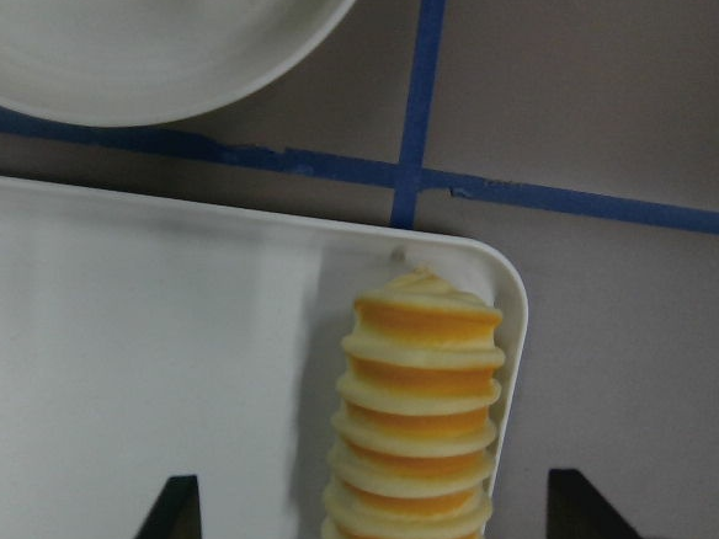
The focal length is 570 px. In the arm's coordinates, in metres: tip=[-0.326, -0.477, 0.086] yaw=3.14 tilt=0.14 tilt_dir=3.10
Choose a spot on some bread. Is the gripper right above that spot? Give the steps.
Bread: at (417, 441)
Going straight down, the gripper lands at: (336, 411)
Gap right in the picture ≈ 0.026 m
Gap up in the picture ≈ -0.006 m
Picture right, in the arm's axes = (cos(yaw), sin(yaw)) = (cos(3.14), sin(3.14)) = (-1.000, 0.002)
Picture up, in the arm's axes = (-sin(yaw), cos(yaw)) = (-0.002, -1.000)
Move = gap right × picture right + gap up × picture up = 0.026 × (-1.000, 0.002) + (-0.006) × (-0.002, -1.000) = (-0.026, 0.006) m
New position = tip + move = (-0.326, -0.477) + (-0.026, 0.006) = (-0.352, -0.471) m
Length of the move = √((-0.026)² + 0.006²) = 0.027 m
Lined up (within 0.02 m)? 0.027 ≥ 0.02, so no
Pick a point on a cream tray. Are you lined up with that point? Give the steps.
Cream tray: at (117, 355)
Going straight down, the gripper lands at: (336, 411)
Gap right in the picture ≈ -0.084 m
Gap up in the picture ≈ 0.021 m
Picture right, in the arm's axes = (cos(yaw), sin(yaw)) = (cos(3.14), sin(3.14)) = (-1.000, 0.002)
Picture up, in the arm's axes = (-sin(yaw), cos(yaw)) = (-0.002, -1.000)
Move = gap right × picture right + gap up × picture up = -0.084 × (-1.000, 0.002) + 0.021 × (-0.002, -1.000) = (0.084, -0.021) m
New position = tip + move = (-0.326, -0.477) + (0.084, -0.021) = (-0.242, -0.498) m
Length of the move = √(0.084² + (-0.021)²) = 0.087 m
Lined up (within 0.02 m)? 0.087 ≥ 0.02, so no
